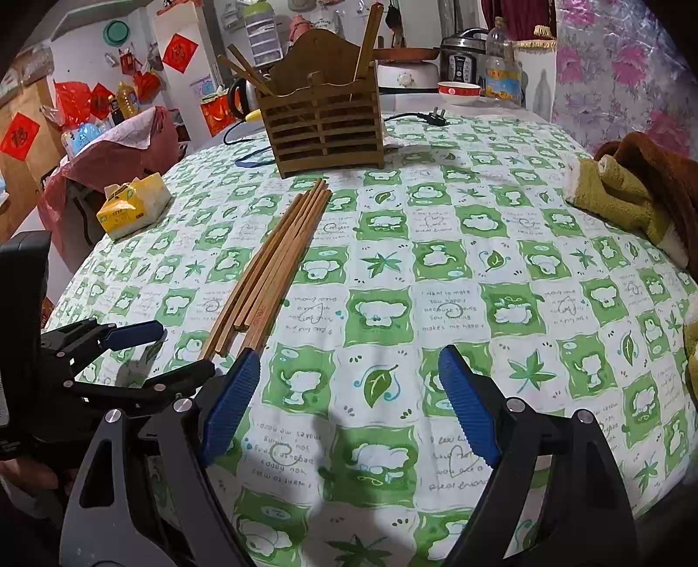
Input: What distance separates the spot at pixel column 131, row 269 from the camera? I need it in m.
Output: About 0.268 m from the camera.
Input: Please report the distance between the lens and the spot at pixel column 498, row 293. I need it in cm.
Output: It's about 16.7 cm away.
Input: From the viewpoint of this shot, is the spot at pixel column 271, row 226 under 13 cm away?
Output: No.
